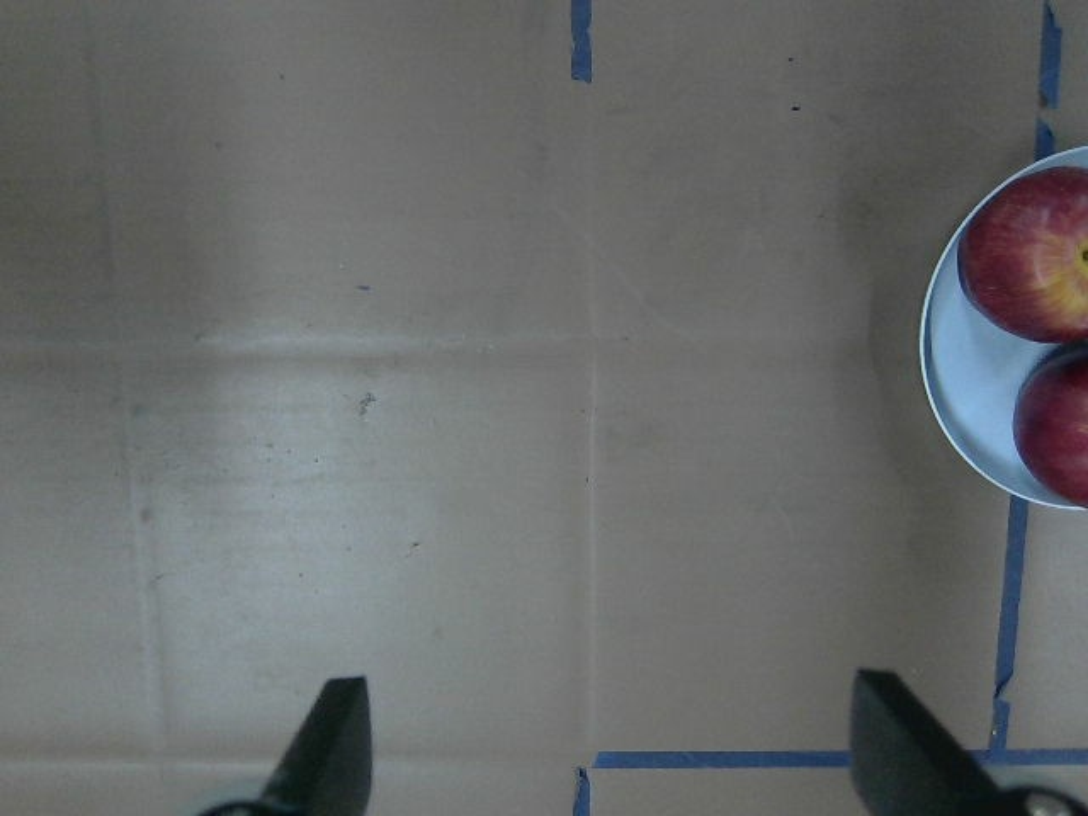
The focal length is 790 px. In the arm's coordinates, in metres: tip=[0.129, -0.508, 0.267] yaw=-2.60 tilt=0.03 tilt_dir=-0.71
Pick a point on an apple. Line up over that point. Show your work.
Apple: pixel (1022, 255)
Spot straight below the gripper: (578, 478)
Offset right in the picture ≈ 0.194 m
Offset up in the picture ≈ 0.106 m
Picture right, in the arm's axes = (cos(yaw), sin(yaw)) = (cos(-2.60), sin(-2.60)) = (-0.857, -0.516)
Picture up, in the arm's axes = (-sin(yaw), cos(yaw)) = (0.516, -0.857)
Move = offset right × picture right + offset up × picture up = 0.194 × (-0.857, -0.516) + 0.106 × (0.516, -0.857) = (-0.112, -0.191) m
New position = tip + move = (0.129, -0.508) + (-0.112, -0.191) = (0.017, -0.699) m
Length of the move = √((-0.112)² + (-0.191)²) = 0.221 m
Lined up to begin with (within 0.02 m)? 0.221 ≥ 0.02, so no
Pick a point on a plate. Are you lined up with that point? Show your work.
Plate: pixel (976, 366)
Spot straight below the gripper: (578, 478)
Offset right in the picture ≈ 0.207 m
Offset up in the picture ≈ 0.057 m
Picture right, in the arm's axes = (cos(yaw), sin(yaw)) = (cos(-2.60), sin(-2.60)) = (-0.857, -0.516)
Picture up, in the arm's axes = (-sin(yaw), cos(yaw)) = (0.516, -0.857)
Move = offset right × picture right + offset up × picture up = 0.207 × (-0.857, -0.516) + 0.057 × (0.516, -0.857) = (-0.148, -0.156) m
New position = tip + move = (0.129, -0.508) + (-0.148, -0.156) = (-0.019, -0.664) m
Length of the move = √((-0.148)² + (-0.156)²) = 0.215 m
Lined up (within 0.02 m)? 0.215 ≥ 0.02, so no
